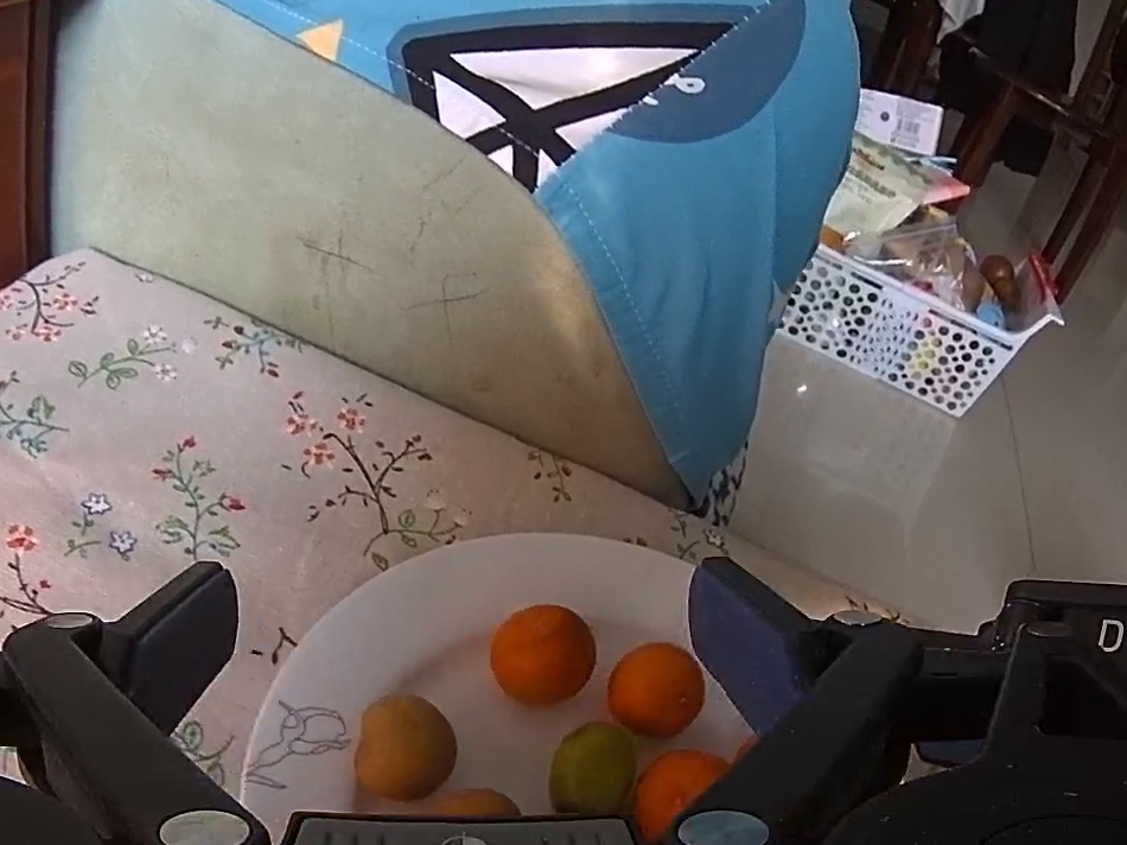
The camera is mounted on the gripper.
Carrying the floral cloth at pixel x=93, y=432 to the mandarin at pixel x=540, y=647 means a horizontal move to the right in the frame.
The way the floral cloth at pixel x=93, y=432 must go, vertically in the frame, to land at the mandarin is down.
The floral cloth at pixel x=93, y=432 is the target; the vertical direction the white plate at pixel x=415, y=630 needs to travel in the image is up.
Measured against the floral cloth at pixel x=93, y=432, the white plate at pixel x=415, y=630 falls to the right in the image.
